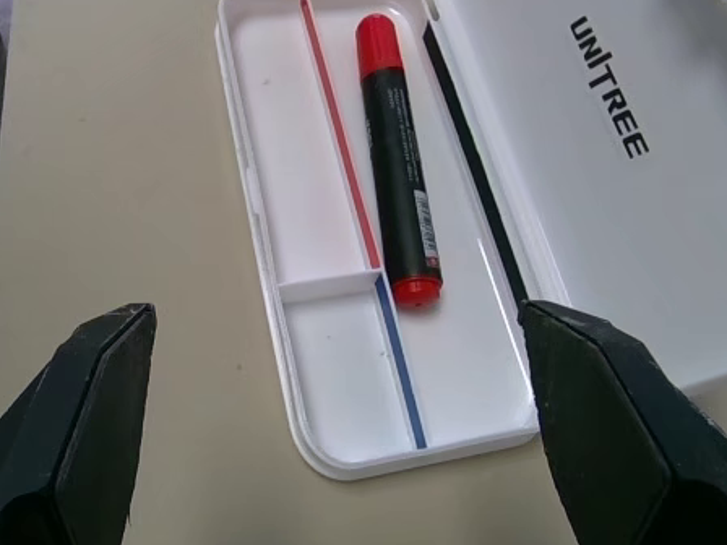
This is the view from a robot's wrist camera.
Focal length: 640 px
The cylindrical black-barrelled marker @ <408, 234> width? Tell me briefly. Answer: From the image, the width of the cylindrical black-barrelled marker @ <408, 234> is estimated at 1.7 cm.
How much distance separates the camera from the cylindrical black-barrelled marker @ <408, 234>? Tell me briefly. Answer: The distance between the lens and the cylindrical black-barrelled marker @ <408, 234> is 22.1 cm.
